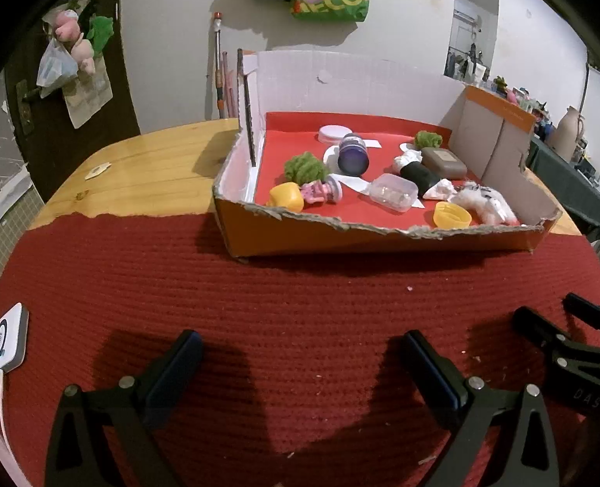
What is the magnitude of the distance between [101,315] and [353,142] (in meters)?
0.236

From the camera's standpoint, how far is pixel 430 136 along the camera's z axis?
0.777 feet

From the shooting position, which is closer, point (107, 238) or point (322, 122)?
point (107, 238)

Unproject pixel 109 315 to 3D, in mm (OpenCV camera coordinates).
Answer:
(-122, 42, 111)

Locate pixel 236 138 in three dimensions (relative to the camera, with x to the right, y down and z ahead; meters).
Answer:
(-0.043, -0.073, 0.149)

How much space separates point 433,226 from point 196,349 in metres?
0.172

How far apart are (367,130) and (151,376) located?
1.026ft

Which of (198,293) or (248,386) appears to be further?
(198,293)

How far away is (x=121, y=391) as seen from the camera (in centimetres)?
5.1

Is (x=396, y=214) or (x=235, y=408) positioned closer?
(x=235, y=408)

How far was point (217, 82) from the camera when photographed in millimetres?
912

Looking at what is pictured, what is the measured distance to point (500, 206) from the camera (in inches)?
5.95

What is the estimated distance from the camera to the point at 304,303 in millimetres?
121

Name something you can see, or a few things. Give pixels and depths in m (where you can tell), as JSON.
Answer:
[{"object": "wooden table", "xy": [153, 161], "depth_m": 0.257}, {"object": "black roll", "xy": [418, 175], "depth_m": 0.181}, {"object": "clear plastic case", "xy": [393, 191]}, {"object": "purple bottle", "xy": [353, 155], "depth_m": 0.188}, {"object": "yellow cap", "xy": [452, 214], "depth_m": 0.155}, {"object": "orange cardboard box", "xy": [339, 236], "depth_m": 0.105}]

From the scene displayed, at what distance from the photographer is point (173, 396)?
0.067m

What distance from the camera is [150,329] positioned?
10.8cm

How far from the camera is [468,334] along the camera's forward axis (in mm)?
105

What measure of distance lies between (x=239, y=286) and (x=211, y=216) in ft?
0.224
